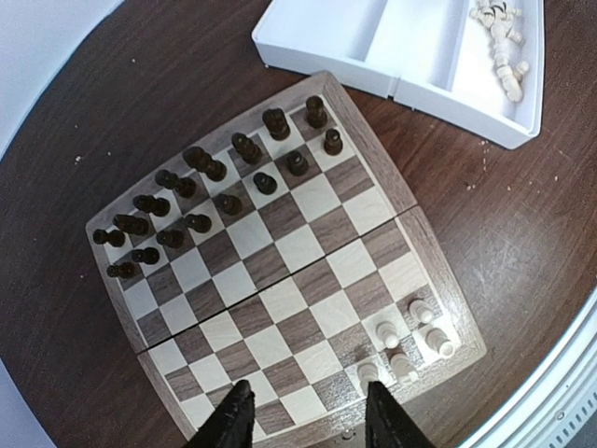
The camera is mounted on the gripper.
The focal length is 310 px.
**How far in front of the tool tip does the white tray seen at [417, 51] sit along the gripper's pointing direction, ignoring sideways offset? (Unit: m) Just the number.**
0.26

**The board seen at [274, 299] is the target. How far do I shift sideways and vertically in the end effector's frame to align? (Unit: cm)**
left: 3; down: 6

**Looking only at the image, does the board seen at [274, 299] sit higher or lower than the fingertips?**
higher

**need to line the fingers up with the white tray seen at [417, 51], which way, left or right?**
right

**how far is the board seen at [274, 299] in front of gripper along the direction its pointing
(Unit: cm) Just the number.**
14

